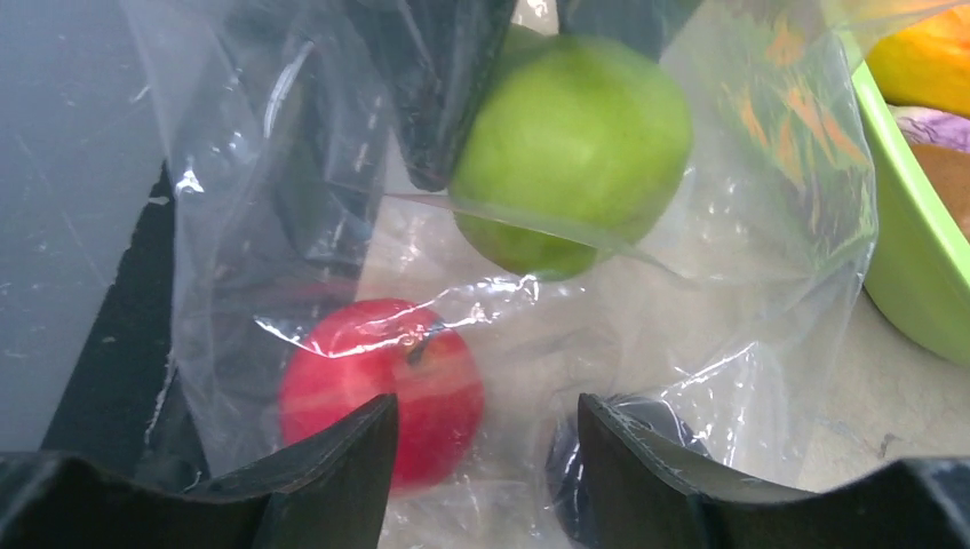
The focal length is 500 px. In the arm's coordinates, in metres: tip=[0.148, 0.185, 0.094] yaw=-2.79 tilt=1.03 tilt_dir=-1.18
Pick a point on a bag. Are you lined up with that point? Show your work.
Bag: pixel (315, 292)
Where the gripper would land if it went straight down: (498, 411)
Gap right in the picture ≈ -0.090 m
Gap up in the picture ≈ 0.059 m
Picture right, in the arm's axes = (cos(yaw), sin(yaw)) = (cos(-2.79), sin(-2.79)) = (-0.939, -0.344)
Picture up, in the arm's axes = (-sin(yaw), cos(yaw)) = (0.344, -0.939)
Move = gap right × picture right + gap up × picture up = -0.090 × (-0.939, -0.344) + 0.059 × (0.344, -0.939) = (0.105, -0.024) m
Target = tip + move = (0.148, 0.185) + (0.105, -0.024) = (0.253, 0.161) m
Distance to move = √(0.105² + (-0.024)²) = 0.108 m
Lined up (within 0.02 m)? 0.108 ≥ 0.02, so no
